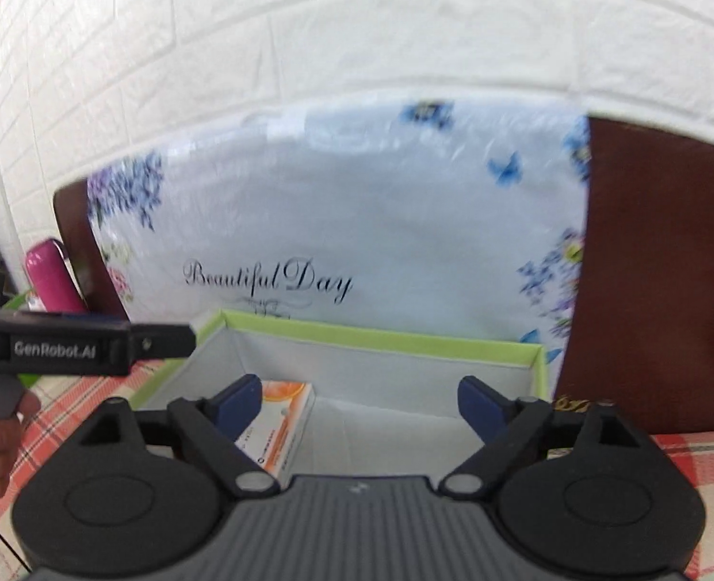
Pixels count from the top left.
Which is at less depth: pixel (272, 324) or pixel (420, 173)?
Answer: pixel (420, 173)
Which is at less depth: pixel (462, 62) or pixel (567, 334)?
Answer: pixel (462, 62)
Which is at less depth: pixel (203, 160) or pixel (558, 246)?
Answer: pixel (558, 246)
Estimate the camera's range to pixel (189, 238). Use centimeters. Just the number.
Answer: 28.6
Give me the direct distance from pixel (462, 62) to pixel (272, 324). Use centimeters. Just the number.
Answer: 24.6
